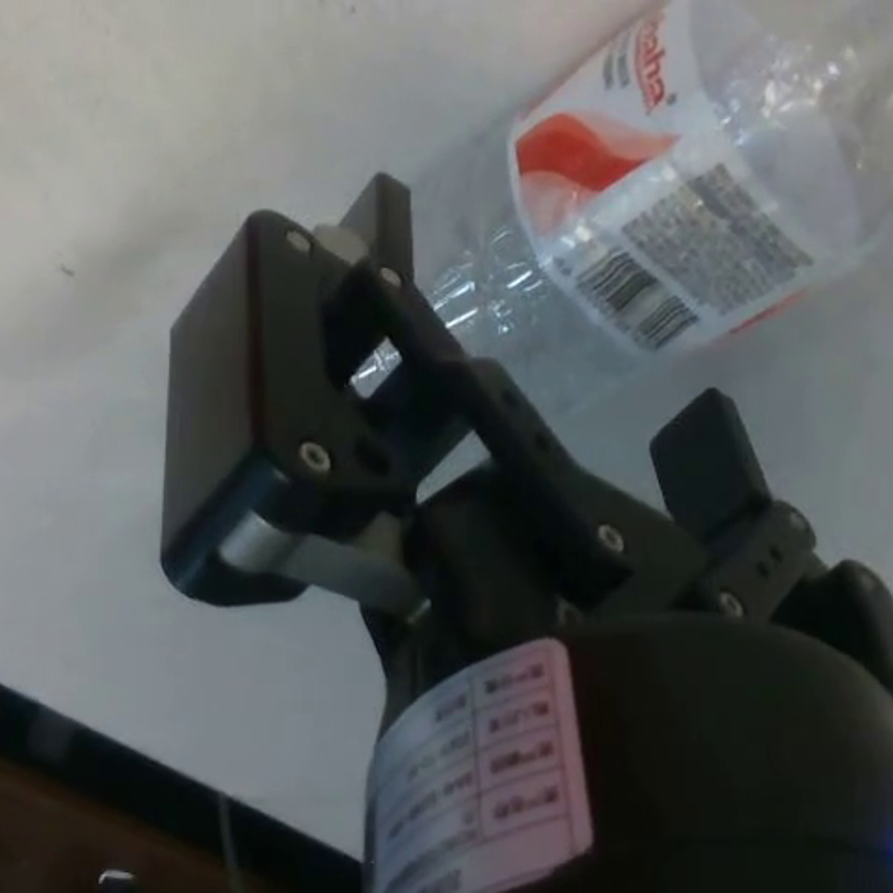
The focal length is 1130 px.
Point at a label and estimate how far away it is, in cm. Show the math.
Pixel: (650, 218)
Edge pixels: (581, 69), (728, 332)
Span in the image = √((728 - 581)² + (332 - 69)²) = 301 px
Actual span ≈ 6.5 cm
Depth = focal length · actual span / span in the image = 1130 · 6.5 / 301 = 24.4 cm
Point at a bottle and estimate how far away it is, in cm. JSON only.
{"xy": [732, 153], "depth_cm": 21.8}
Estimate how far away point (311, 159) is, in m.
0.306
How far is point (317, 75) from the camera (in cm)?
28.6
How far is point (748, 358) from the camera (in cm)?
34.1
